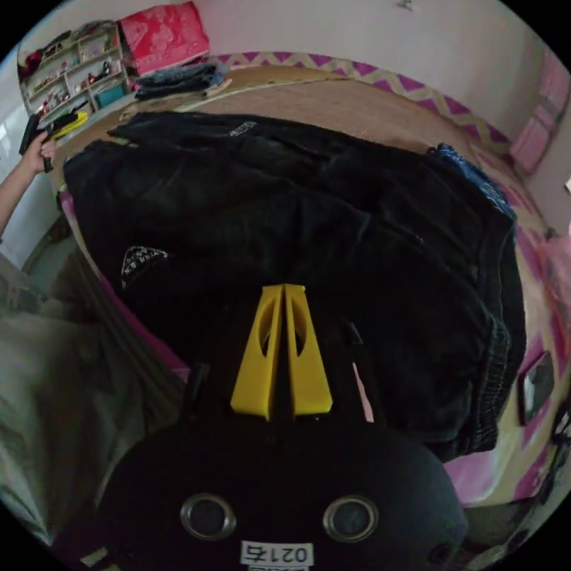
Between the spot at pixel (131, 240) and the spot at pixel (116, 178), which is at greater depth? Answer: the spot at pixel (116, 178)
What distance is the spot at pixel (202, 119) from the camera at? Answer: 455 millimetres
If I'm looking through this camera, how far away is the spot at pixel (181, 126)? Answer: 429 millimetres
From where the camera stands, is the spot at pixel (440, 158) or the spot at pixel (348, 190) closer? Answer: the spot at pixel (348, 190)
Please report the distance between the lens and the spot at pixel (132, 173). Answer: 294 millimetres
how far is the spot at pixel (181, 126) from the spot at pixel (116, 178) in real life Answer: 279 millimetres
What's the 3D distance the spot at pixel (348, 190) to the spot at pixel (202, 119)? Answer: 515 millimetres
